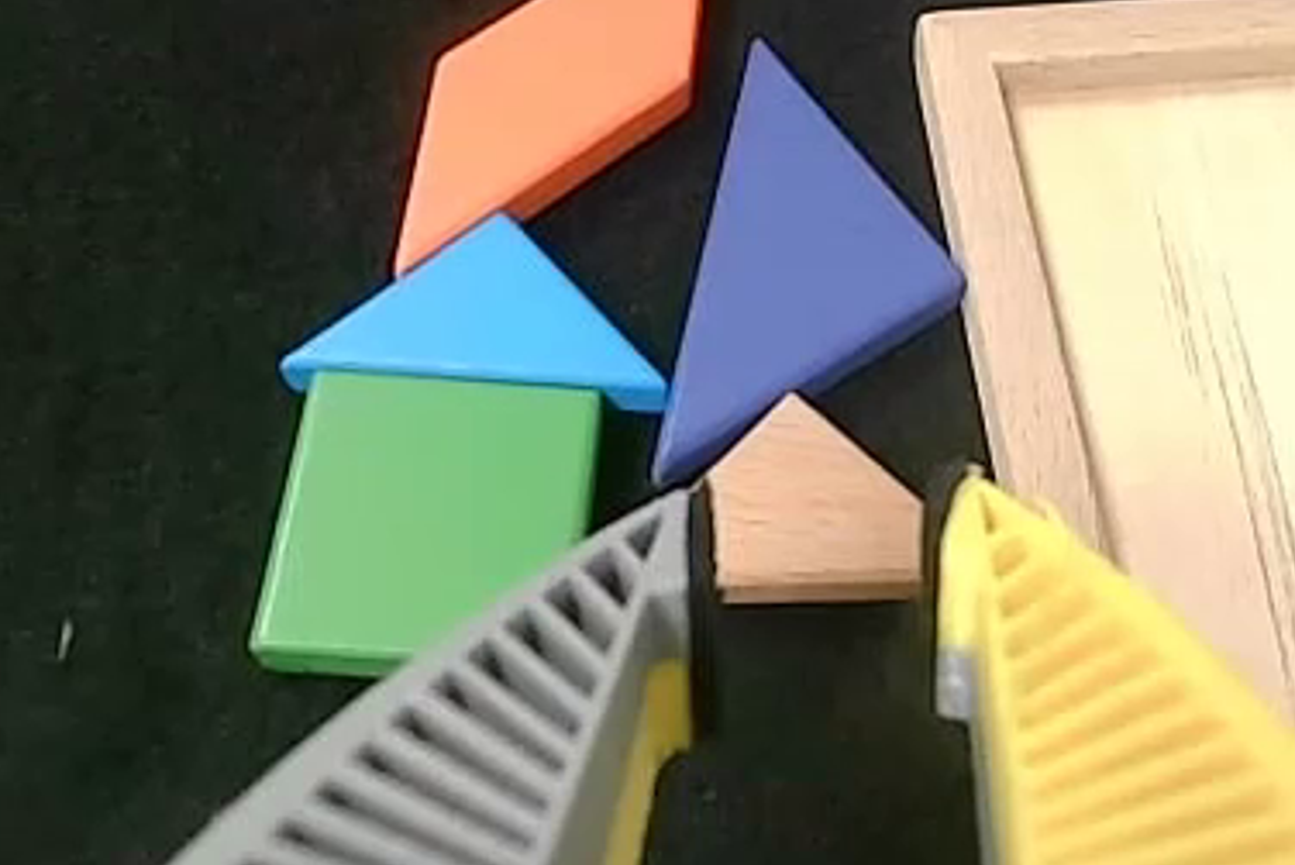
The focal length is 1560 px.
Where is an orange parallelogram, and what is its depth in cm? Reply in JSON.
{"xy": [556, 70], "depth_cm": 20.9}
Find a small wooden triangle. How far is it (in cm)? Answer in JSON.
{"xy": [804, 501], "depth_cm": 18.6}
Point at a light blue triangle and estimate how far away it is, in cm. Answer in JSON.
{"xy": [480, 329], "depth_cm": 18.9}
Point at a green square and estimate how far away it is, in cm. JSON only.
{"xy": [432, 515], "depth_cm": 17.8}
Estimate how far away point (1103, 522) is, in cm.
18.9
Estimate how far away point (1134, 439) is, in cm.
19.3
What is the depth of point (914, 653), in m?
0.181
